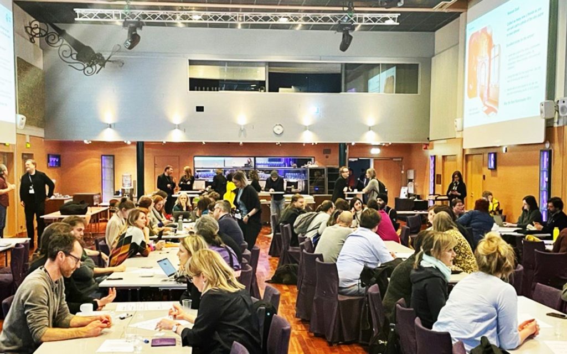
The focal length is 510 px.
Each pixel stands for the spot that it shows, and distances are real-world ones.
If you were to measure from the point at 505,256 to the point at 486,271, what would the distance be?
0.49 ft

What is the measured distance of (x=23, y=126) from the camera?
12.4 m

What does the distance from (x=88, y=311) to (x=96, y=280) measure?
156 centimetres

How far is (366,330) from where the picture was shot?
17.1 ft

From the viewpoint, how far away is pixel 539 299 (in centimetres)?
407

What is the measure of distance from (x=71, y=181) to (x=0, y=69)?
7.15m

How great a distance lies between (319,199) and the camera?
1527 centimetres

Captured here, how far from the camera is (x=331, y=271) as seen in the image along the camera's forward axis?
5039 mm

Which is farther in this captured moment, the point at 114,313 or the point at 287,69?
the point at 287,69

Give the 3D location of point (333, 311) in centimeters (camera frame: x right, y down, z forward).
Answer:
(51, 136, 515)

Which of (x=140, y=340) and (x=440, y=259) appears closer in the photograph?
(x=140, y=340)

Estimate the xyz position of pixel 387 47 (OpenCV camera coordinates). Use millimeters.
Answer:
(3139, -3909, 15359)

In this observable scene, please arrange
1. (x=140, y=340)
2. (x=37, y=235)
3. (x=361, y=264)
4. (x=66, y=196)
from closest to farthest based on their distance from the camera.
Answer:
(x=140, y=340) → (x=361, y=264) → (x=37, y=235) → (x=66, y=196)

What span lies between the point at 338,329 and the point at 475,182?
882 centimetres

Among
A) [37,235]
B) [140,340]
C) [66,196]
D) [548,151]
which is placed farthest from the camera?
[66,196]

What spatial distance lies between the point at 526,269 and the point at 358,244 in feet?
8.49

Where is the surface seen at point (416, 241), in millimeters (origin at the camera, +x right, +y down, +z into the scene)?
(1181, 572, 4504)

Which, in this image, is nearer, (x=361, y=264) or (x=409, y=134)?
(x=361, y=264)

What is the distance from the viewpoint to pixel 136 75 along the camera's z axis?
1482 cm

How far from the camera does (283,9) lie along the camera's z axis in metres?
13.1

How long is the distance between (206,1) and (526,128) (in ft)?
25.7

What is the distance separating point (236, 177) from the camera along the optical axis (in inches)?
349

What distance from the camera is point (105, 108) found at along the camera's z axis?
14.8 m
